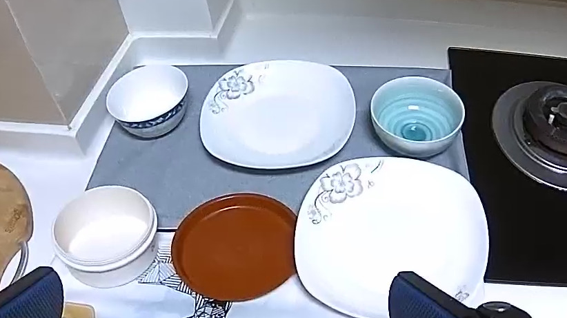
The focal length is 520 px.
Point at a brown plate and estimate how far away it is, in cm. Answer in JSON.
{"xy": [233, 246], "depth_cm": 58.8}
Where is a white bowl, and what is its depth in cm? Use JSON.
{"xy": [145, 100], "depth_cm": 72.0}
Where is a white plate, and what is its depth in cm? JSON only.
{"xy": [371, 219], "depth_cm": 58.3}
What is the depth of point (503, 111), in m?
0.656
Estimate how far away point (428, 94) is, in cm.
66.2
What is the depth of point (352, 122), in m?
0.659
